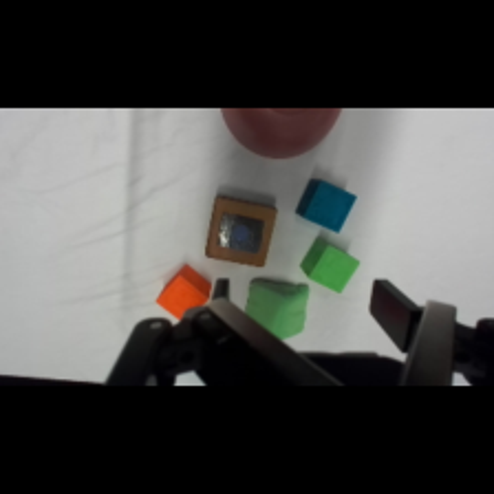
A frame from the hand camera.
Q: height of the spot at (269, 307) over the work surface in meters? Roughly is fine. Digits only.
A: 0.04
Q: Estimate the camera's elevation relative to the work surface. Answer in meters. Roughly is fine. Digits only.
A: 0.41
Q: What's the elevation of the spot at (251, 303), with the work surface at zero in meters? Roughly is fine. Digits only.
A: 0.02
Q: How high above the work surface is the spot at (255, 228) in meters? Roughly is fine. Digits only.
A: 0.04
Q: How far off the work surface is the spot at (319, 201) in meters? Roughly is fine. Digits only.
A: 0.04
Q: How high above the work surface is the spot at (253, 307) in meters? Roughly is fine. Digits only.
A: 0.02
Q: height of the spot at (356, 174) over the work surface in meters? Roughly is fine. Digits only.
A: 0.00
